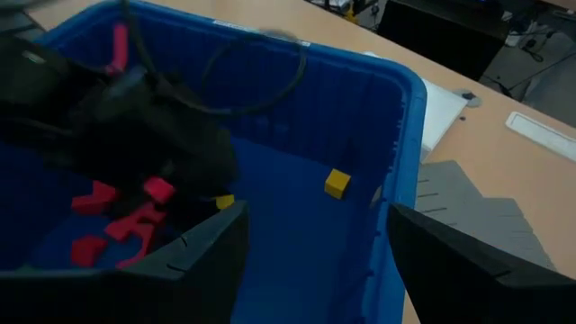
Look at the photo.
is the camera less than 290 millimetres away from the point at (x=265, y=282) No.
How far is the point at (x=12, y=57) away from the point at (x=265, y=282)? 333 millimetres.
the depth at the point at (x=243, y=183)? 463 millimetres.
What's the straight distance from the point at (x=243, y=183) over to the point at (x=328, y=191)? 135 millimetres.
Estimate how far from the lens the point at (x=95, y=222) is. 405 millimetres.
